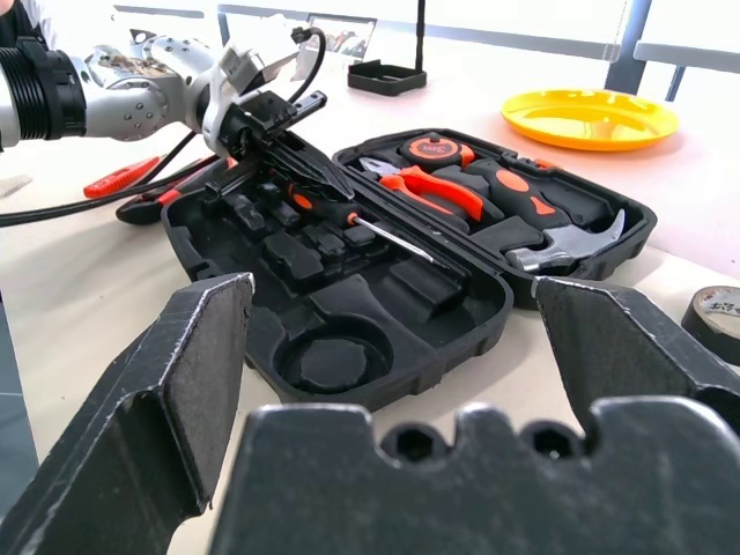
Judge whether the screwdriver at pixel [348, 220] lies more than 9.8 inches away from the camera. Yes
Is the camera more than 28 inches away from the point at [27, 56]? No
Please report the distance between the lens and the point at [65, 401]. Its depth is about 9.2 inches.
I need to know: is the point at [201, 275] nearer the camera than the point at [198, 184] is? Yes
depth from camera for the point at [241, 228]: 13.4 inches or so.
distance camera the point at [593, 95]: 23.4 inches.
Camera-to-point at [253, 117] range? Its depth is about 12.8 inches.
